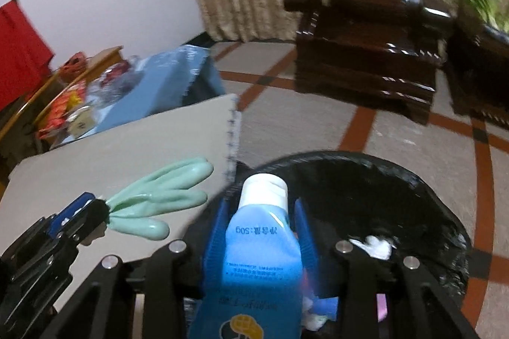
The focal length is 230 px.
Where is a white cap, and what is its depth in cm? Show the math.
Pixel: (263, 189)
Edge pixels: (241, 190), (287, 193)
Span in the image = sqrt((287 - 241)^2 + (193 - 190)^2) = 46 px
Real span: about 2.6 cm
Depth = focal length * real span / span in the image = 230 * 2.6 / 46 = 13.0 cm
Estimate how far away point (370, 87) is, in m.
1.041
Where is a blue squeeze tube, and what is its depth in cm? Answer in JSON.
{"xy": [244, 335], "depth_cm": 6.8}
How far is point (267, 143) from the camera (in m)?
1.111
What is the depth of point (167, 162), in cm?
42.9
